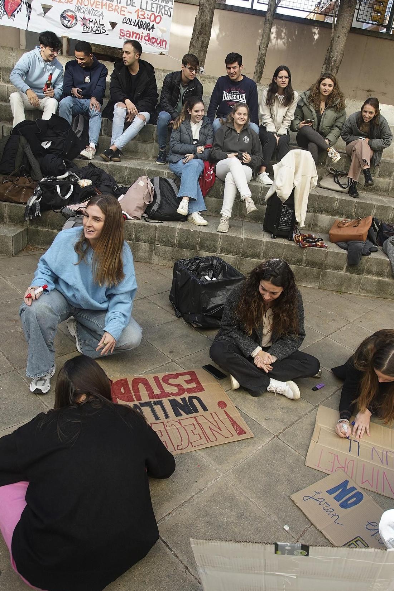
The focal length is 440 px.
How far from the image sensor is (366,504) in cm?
235

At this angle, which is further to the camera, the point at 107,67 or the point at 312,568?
the point at 107,67

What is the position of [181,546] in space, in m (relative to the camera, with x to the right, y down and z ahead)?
(-0.07, 1.18, 2.04)

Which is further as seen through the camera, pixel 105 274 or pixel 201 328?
pixel 201 328

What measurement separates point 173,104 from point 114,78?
0.91 meters

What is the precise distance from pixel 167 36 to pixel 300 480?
7.30m

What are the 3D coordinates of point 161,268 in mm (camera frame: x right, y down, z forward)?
(-430, -325, 5322)

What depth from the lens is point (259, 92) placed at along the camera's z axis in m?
8.73

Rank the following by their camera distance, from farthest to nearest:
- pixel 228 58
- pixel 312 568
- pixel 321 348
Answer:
pixel 228 58 → pixel 321 348 → pixel 312 568

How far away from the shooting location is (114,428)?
1.76 metres

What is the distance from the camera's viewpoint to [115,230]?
2946 millimetres

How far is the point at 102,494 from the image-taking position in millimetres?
1635

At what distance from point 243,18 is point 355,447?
36.2 ft

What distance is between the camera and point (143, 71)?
6556 mm

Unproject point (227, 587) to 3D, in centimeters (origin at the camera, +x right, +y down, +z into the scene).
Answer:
(11, 105, 156)

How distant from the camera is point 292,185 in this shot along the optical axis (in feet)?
16.7

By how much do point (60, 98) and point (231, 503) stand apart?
592 cm

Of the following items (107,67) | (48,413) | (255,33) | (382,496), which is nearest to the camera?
(48,413)

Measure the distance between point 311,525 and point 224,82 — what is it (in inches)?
242

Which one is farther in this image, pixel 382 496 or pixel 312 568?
pixel 382 496

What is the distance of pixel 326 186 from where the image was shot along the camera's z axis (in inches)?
255

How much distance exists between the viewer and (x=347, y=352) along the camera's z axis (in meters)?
4.03

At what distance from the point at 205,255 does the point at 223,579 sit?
406 centimetres
